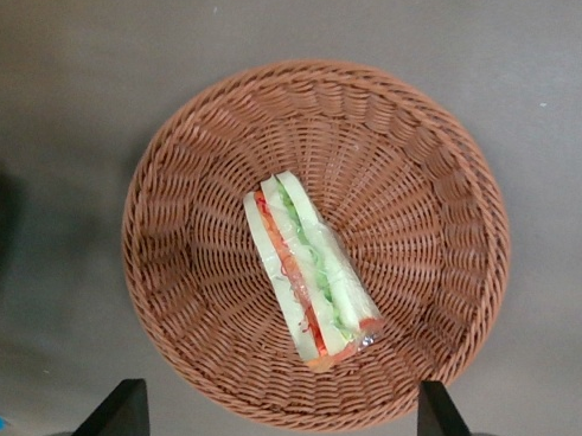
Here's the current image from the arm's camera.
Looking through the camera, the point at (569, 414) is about 39.5 centimetres away.
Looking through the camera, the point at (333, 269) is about 30.6 centimetres away.
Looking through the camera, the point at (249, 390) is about 38.9 centimetres away.
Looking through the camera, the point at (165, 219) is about 38.1 centimetres away.
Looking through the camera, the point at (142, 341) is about 44.1 centimetres away.
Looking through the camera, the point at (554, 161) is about 35.5 centimetres away.
